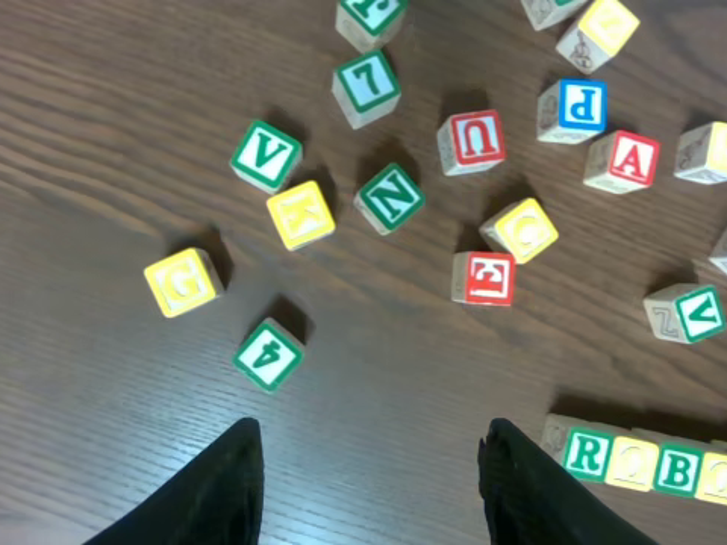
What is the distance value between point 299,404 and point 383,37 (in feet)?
0.755

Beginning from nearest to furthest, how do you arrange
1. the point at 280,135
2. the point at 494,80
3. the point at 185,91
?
the point at 280,135, the point at 185,91, the point at 494,80

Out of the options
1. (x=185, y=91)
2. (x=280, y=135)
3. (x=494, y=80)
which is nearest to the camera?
(x=280, y=135)

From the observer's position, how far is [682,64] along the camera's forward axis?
33.4 centimetres

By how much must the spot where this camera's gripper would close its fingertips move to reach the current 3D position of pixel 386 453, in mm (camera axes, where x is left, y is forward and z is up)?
(-15, 215, -81)

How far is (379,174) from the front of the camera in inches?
11.04

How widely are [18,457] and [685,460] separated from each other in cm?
40.2

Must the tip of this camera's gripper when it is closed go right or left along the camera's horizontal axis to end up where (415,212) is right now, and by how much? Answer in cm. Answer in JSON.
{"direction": "right", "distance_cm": 3.3}

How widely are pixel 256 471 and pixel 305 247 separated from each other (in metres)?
0.220

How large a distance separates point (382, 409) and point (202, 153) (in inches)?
7.61

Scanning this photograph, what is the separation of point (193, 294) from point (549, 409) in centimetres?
23.5

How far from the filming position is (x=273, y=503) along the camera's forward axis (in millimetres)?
303

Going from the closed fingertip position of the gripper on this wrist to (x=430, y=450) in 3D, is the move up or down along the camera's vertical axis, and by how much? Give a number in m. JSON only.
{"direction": "down", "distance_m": 0.080}

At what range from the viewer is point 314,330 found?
0.306 metres

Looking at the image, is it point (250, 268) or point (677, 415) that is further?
point (677, 415)

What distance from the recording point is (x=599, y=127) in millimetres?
295

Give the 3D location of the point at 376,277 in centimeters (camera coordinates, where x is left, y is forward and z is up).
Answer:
(-0.8, 31.0, -0.3)

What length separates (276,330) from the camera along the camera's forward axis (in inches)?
10.80

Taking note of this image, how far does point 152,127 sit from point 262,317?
132 mm

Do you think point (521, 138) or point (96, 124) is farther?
point (521, 138)

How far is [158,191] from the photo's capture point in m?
0.297

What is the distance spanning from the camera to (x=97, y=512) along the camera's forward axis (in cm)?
29.3

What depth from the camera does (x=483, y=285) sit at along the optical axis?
0.939 feet

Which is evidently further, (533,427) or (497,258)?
(533,427)

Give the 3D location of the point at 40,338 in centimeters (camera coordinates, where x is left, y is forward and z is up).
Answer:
(19.0, 29.0, -3.9)

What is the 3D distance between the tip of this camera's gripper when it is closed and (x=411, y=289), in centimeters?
22.1

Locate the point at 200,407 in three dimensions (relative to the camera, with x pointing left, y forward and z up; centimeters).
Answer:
(9.9, 29.9, -8.2)
